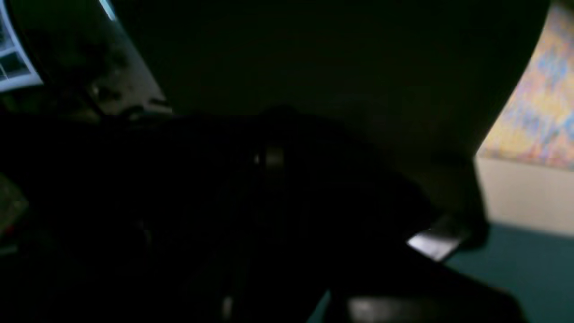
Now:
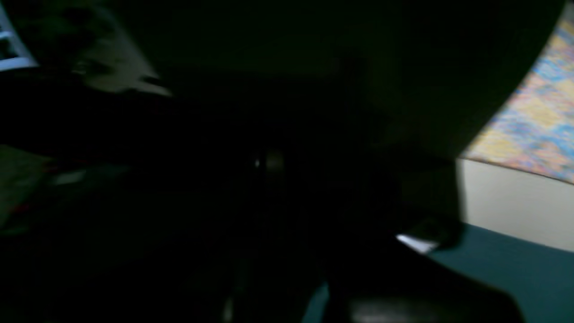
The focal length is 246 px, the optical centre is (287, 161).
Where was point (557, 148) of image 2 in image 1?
[568, 141]
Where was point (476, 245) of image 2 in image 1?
[506, 243]
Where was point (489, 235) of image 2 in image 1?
[517, 232]
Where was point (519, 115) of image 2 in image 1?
[524, 112]
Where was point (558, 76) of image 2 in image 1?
[555, 77]
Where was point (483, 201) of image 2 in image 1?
[504, 197]
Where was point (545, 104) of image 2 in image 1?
[548, 102]
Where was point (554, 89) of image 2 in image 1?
[554, 88]
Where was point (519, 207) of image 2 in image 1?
[545, 201]
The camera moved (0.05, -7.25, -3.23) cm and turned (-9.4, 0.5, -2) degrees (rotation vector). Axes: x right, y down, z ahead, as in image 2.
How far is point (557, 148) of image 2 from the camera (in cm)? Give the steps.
Match in image 1: (568, 141)
Lens distortion: too large to triangulate
Depth: about 51.5 cm
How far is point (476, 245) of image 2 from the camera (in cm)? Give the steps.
Match in image 1: (506, 243)
Lens distortion: small
With the camera's turn undone = (506, 243) rotated by (9.4, -0.5, 2) degrees = (491, 207)
Shift in y = 207 - 245 = -38 px
Pixels from centre = 207 - 161 = 46 px
Depth = (focal length * move down - pixels from centre * move ahead) / shift = (246 * (-7.25) - 46 * (-3.23)) / (-38) = (-1783.5 - (-148.58)) / (-38) = -1634.92 / (-38) = 43.0 cm
